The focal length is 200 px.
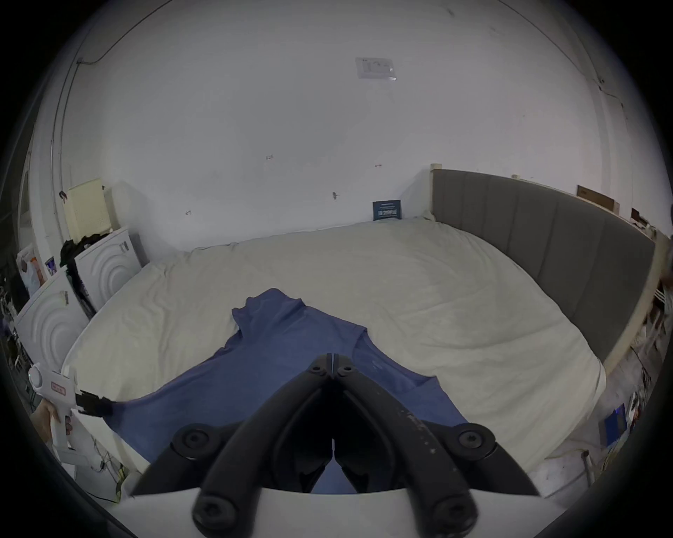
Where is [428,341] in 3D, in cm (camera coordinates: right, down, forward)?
(18.8, 14.7, 36.3)

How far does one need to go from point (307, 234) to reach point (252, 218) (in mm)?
386

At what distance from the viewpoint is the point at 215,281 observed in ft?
2.26

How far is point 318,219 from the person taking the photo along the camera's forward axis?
116.8 cm

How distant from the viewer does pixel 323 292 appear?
563 millimetres

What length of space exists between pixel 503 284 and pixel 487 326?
18.6 centimetres

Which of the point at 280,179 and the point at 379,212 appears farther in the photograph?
the point at 379,212

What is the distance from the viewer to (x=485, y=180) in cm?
57.4

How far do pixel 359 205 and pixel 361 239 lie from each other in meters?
0.36

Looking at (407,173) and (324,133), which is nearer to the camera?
(324,133)

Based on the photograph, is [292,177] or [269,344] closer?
[269,344]

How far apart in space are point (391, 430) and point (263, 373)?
0.37 m

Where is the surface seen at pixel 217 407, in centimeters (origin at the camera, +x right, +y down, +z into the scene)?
(-22.2, 25.5, 26.7)

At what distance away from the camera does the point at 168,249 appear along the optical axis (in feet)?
3.81

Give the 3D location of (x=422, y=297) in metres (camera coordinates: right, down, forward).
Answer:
(0.222, 0.073, 0.480)

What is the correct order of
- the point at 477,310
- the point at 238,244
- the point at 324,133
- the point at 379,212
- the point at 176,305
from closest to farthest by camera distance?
1. the point at 477,310
2. the point at 176,305
3. the point at 324,133
4. the point at 238,244
5. the point at 379,212

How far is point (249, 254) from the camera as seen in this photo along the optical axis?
88.8 centimetres

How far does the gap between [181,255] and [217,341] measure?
3.247 ft

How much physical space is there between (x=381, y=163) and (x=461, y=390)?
113.8 cm

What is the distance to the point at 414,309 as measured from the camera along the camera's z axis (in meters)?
0.45

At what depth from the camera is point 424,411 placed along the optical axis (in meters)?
0.24

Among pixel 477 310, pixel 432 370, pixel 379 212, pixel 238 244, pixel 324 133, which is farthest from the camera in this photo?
pixel 379 212

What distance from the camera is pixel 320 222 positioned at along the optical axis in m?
1.18
